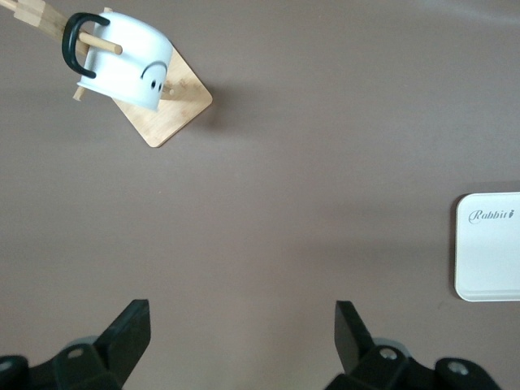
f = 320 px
- fingertip distance (the white cup): 29 cm
- in-hand camera vertical offset from the gripper axis to the black handle: Up by 22 cm
- L/R of the black handle w.r.t. gripper: Left
- approach-axis distance from the jaw tips to the black handle: 17 cm
